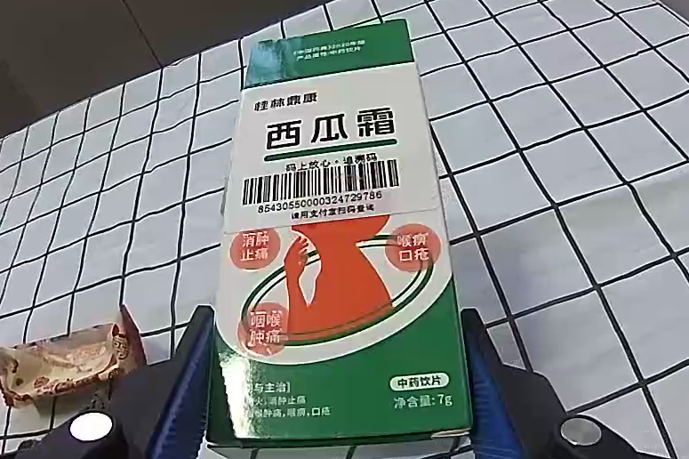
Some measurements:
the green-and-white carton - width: 5.0 centimeters
